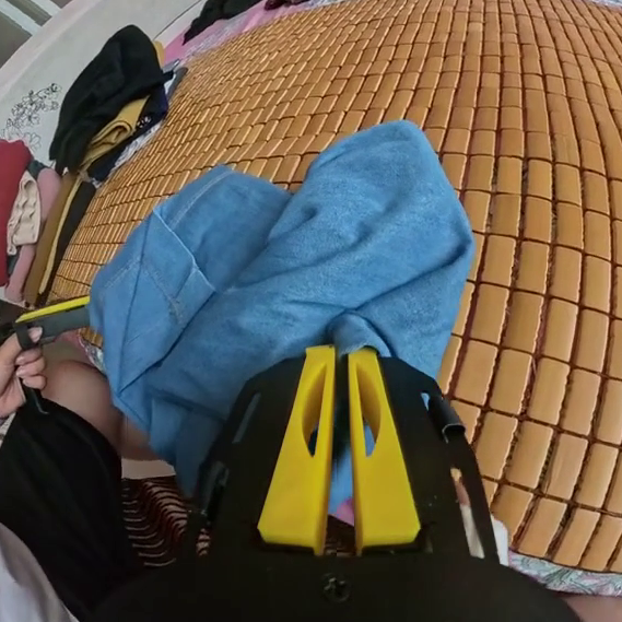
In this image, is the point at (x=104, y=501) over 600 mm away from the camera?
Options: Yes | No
No
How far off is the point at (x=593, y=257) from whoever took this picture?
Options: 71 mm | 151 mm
151 mm
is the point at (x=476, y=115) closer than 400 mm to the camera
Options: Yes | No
Yes
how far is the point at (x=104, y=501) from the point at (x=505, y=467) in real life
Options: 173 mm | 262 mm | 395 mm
395 mm
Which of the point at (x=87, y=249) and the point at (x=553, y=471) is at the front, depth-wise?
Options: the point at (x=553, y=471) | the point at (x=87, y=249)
the point at (x=553, y=471)
